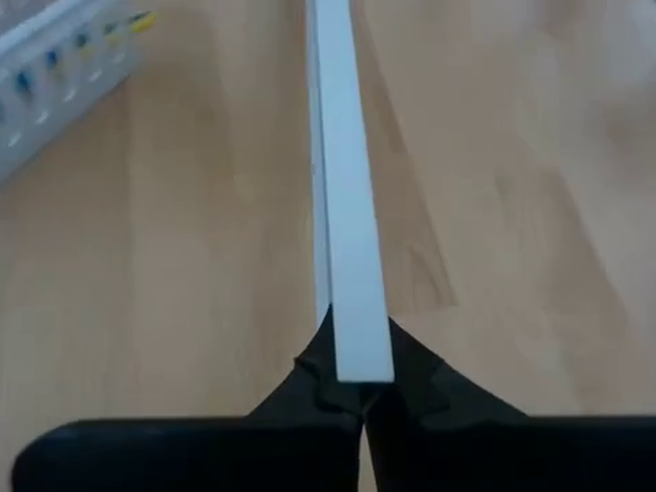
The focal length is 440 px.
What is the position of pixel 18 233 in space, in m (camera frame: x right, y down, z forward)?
(-0.115, -0.005, 0.162)

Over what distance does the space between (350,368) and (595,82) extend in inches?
11.18

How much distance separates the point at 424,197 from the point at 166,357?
0.132 m

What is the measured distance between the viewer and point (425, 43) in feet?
0.835

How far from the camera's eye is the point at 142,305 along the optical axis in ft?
0.528

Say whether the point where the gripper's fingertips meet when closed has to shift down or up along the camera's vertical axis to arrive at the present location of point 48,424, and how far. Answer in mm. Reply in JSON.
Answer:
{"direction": "down", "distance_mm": 38}

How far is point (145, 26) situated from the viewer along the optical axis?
0.658 ft

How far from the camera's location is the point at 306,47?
233 mm

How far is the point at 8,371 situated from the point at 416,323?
14.7cm

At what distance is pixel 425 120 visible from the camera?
0.230 meters

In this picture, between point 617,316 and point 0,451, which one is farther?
point 617,316

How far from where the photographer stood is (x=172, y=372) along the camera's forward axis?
0.154 meters

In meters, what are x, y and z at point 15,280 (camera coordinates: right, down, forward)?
(-0.112, 0.012, 0.155)

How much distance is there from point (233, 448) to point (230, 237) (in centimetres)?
15.0

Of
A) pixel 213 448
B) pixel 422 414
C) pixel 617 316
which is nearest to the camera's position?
pixel 213 448

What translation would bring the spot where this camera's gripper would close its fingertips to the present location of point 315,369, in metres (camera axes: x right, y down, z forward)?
(-0.011, 0.000, -0.038)

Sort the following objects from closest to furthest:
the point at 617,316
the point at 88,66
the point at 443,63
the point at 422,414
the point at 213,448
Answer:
the point at 213,448 < the point at 422,414 < the point at 88,66 < the point at 617,316 < the point at 443,63

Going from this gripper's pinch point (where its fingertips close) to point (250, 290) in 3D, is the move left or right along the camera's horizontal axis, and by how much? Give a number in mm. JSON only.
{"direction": "left", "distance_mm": 39}

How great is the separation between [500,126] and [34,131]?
0.220 metres

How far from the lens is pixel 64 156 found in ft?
0.585

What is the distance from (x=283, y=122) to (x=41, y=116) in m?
0.099

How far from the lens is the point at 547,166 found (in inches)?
9.27

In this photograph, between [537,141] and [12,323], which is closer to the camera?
[12,323]

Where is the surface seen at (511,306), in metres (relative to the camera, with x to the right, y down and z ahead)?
(0.081, 0.027, 0.195)

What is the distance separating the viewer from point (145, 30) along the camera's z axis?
0.214 m

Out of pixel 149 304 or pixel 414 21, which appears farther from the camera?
pixel 414 21

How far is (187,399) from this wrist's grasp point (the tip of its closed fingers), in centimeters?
7.8
